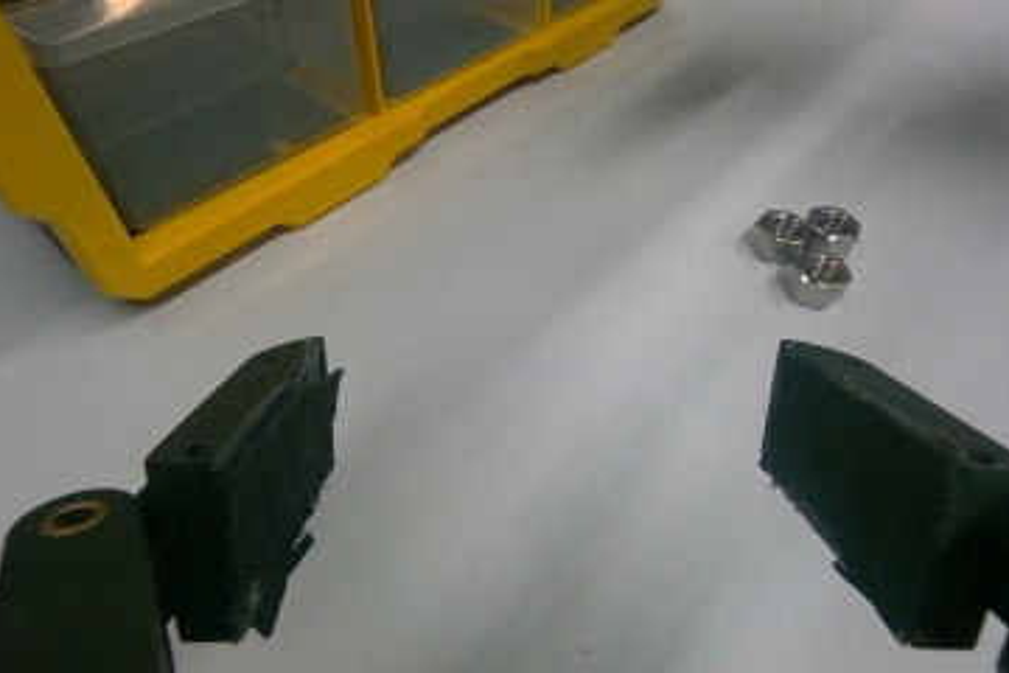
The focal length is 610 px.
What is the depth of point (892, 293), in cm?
24.7
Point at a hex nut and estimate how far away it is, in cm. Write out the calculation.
Pixel: (817, 279)
Endpoints: (793, 300), (835, 259)
Span in the image = sqrt((835 - 793)**2 + (300 - 259)**2) = 59 px
Actual span ~ 2.2 cm
Distance from the camera = focal length * actual span / span in the image = 610 * 2.2 / 59 = 22.7 cm
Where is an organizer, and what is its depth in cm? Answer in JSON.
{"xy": [166, 124], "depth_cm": 20.9}
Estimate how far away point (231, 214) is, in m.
0.236
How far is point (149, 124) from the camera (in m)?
0.204
